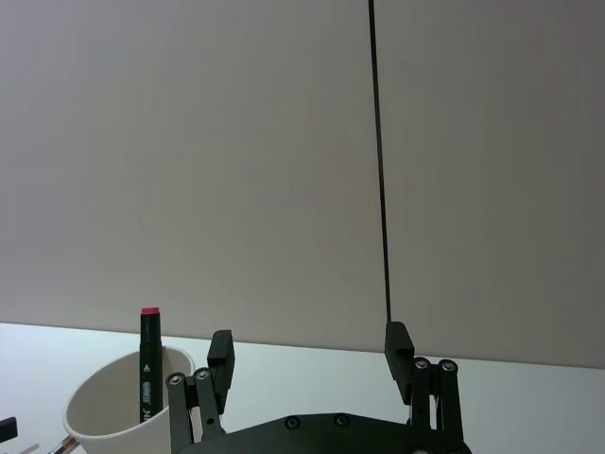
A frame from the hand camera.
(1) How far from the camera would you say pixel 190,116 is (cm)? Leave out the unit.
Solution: 39.2
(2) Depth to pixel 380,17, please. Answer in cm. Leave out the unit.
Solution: 30.6
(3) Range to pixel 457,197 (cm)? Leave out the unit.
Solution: 34.3
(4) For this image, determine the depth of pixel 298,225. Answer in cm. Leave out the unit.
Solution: 40.4
